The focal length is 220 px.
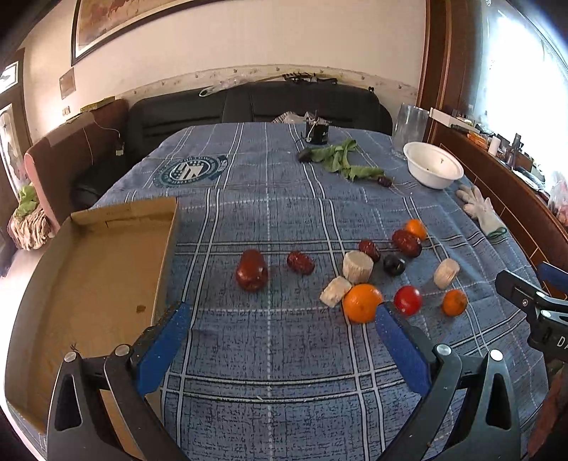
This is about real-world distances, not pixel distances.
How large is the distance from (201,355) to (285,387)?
7.4 cm

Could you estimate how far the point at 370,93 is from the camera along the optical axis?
1.083 metres

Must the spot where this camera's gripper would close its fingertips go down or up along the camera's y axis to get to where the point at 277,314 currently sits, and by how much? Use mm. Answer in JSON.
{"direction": "down", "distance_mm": 34}

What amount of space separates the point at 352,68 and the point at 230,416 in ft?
5.673

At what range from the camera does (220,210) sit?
0.290 m

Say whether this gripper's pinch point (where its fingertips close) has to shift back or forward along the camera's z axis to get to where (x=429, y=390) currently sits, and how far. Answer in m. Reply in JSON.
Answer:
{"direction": "back", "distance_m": 0.087}

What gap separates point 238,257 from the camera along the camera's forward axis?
238 mm

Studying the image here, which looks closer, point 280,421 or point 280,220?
point 280,421

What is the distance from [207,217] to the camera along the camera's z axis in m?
0.286

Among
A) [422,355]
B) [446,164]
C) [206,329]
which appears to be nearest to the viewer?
[422,355]

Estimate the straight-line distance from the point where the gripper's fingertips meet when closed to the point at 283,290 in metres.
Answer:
0.081

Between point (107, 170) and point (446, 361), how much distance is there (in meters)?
1.607

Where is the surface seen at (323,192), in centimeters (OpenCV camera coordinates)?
(6.2, -7.2, 32.6)

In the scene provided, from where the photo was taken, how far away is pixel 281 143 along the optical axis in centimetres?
49.6

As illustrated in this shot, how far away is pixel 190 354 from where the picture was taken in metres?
0.155

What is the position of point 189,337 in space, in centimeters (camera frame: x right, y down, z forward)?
(-8.3, 8.7, 16.6)

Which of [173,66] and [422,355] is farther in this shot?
[173,66]

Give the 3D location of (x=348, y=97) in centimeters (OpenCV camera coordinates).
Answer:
(40.5, -87.4, 110.3)

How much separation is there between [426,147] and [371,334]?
469 mm

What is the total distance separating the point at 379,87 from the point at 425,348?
1.701 metres

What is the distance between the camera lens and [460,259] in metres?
0.237

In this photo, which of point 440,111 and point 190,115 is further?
point 190,115

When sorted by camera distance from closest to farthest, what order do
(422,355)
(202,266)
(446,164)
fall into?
(422,355)
(202,266)
(446,164)

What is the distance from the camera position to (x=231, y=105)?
1.126m

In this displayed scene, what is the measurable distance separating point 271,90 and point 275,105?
0.108 metres

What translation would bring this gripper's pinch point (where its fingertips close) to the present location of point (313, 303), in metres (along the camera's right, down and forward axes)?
(0.029, 0.027, 0.069)

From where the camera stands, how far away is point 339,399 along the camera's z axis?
13.2 cm
